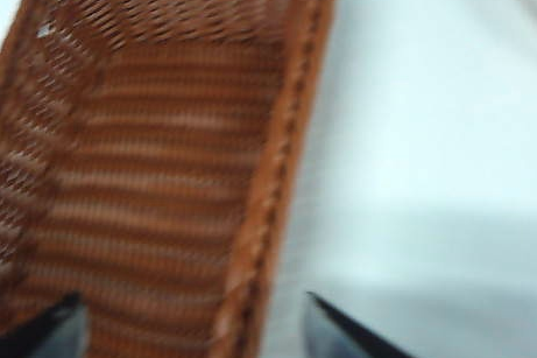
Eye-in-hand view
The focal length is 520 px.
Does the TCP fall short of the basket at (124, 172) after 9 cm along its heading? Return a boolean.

true

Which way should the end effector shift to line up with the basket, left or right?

left

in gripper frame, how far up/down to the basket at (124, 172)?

down 2.8 cm

